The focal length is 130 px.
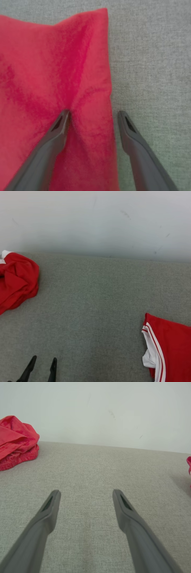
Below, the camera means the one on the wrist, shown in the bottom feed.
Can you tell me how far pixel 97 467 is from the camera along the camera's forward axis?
0.299m

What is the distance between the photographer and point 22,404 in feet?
1.644

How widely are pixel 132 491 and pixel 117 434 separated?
0.440 meters

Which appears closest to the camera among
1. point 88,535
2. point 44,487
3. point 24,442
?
point 88,535

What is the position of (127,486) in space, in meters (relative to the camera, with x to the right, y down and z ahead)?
(0.060, 0.016, 0.259)

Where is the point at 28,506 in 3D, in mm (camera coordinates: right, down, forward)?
(-103, 45, 194)

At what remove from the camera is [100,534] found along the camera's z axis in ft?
0.586

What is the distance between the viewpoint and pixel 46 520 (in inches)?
2.85

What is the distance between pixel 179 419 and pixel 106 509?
0.634 m

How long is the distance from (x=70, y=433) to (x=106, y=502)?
468 mm

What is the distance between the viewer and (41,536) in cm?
6.6

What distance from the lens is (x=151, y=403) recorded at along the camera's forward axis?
56.2 cm

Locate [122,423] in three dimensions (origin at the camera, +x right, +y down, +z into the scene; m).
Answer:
(0.119, -0.243, 0.597)

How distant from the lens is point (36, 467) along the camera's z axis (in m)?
0.274

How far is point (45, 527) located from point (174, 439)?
76.4 centimetres

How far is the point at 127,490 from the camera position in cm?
24.8

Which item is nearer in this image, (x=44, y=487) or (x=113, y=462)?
(x=44, y=487)

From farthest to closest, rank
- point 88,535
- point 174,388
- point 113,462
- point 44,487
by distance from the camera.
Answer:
point 174,388 → point 113,462 → point 44,487 → point 88,535

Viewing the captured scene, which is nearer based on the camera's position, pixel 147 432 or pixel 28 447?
pixel 28 447

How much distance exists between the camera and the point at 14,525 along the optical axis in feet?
0.557

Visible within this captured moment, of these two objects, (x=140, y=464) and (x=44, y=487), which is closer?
(x=44, y=487)

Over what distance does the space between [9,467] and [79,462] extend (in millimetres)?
152

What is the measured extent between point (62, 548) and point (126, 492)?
14.3 cm
